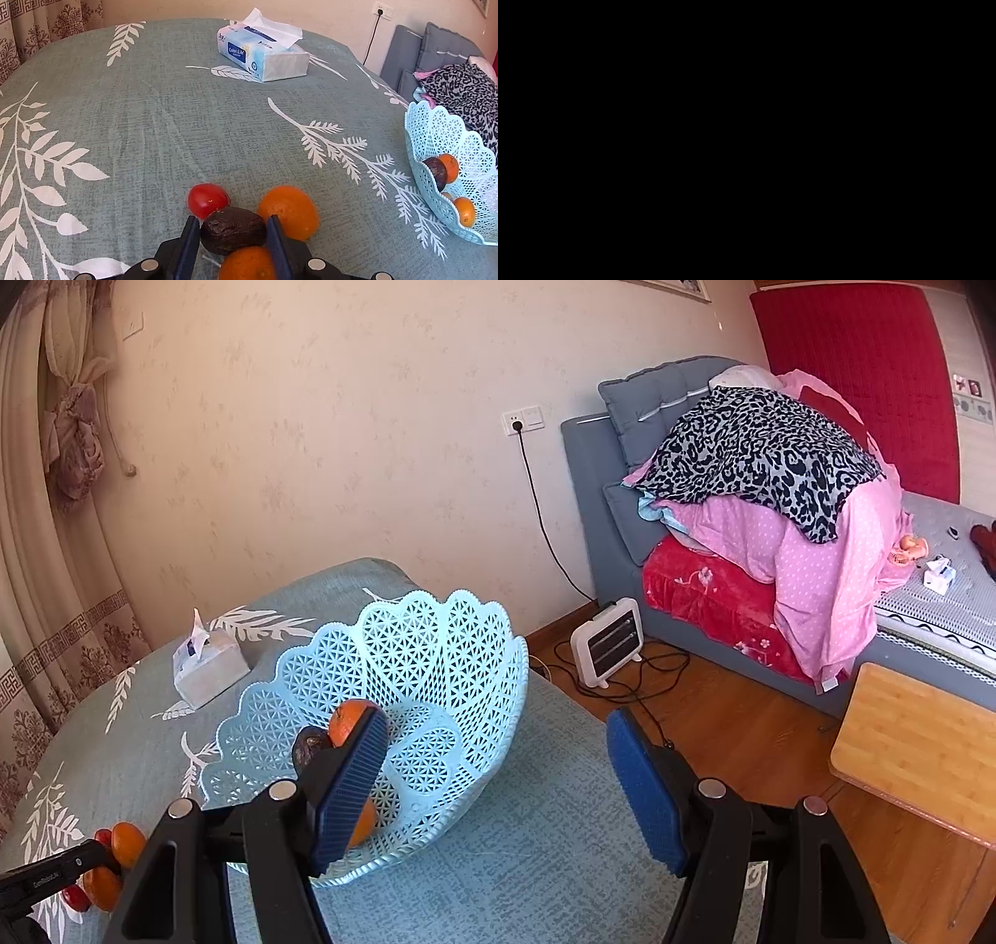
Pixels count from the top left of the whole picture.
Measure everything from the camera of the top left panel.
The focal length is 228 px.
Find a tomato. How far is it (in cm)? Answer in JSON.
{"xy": [208, 200], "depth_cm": 14.4}
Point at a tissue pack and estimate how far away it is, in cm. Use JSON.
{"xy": [262, 49], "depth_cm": 26.8}
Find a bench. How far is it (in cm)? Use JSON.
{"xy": [147, 127], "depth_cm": 21.1}
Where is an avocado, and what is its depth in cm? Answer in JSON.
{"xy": [233, 230], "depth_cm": 11.6}
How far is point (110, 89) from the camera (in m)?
0.25
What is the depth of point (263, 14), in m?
0.94
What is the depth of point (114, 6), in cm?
75.7
